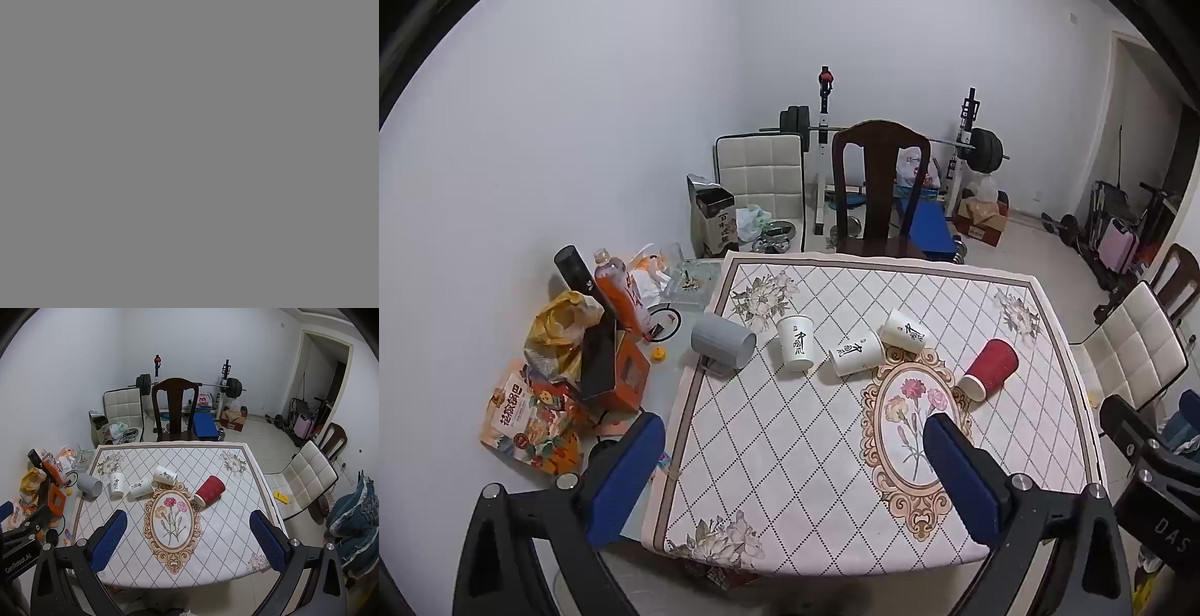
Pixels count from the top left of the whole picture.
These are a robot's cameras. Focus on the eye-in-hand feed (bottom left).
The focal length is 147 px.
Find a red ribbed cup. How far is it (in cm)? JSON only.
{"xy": [209, 490], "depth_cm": 54.6}
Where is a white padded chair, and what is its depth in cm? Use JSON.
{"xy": [305, 478], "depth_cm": 86.6}
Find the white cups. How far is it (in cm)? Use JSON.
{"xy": [117, 484], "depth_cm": 54.3}
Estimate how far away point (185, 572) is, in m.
0.399
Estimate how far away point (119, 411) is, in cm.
130.5
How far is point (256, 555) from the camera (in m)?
0.436
